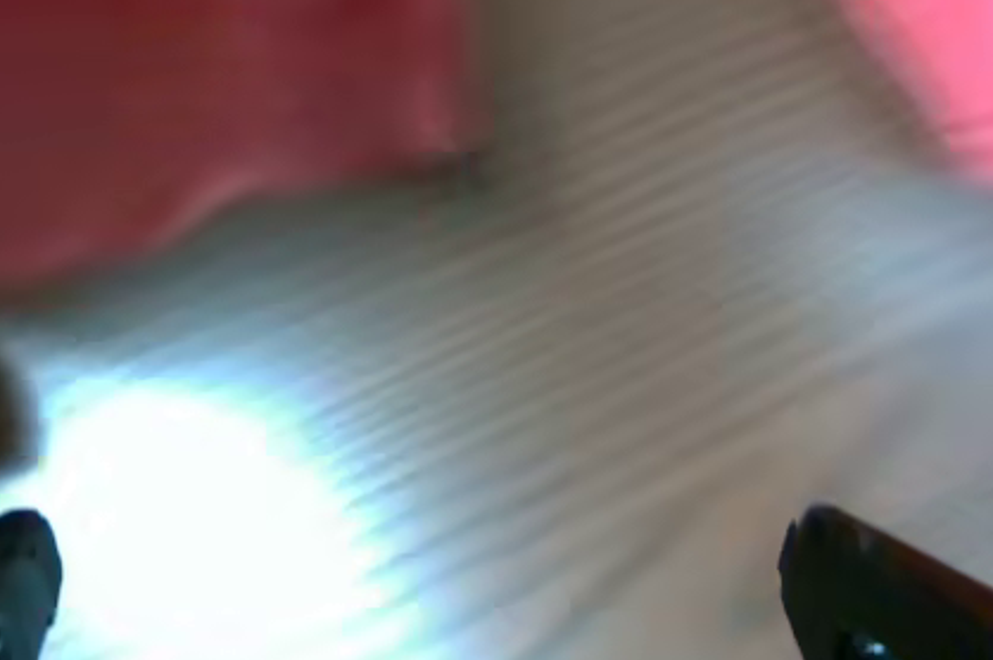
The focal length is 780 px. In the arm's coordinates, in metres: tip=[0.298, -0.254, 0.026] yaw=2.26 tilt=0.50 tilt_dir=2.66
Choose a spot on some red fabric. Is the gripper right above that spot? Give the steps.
Red fabric: at (20, 48)
Going straight down, the gripper lands at: (320, 431)
Gap right in the image ≈ -0.038 m
Gap up in the image ≈ 0.060 m
Image right, in the arm's axes = (cos(yaw), sin(yaw)) = (cos(2.26), sin(2.26)) = (-0.636, 0.772)
Image up, in the arm's axes = (-sin(yaw), cos(yaw)) = (-0.772, -0.636)
Move = gap right × image right + gap up × image up = -0.038 × (-0.636, 0.772) + 0.060 × (-0.772, -0.636) = (-0.022, -0.067) m
Target = tip + move = (0.298, -0.254) + (-0.022, -0.067) = (0.276, -0.321) m
Distance to move = √((-0.022)² + (-0.067)²) = 0.071 m
Lined up (within 0.02 m)? 0.071 ≥ 0.02, so no
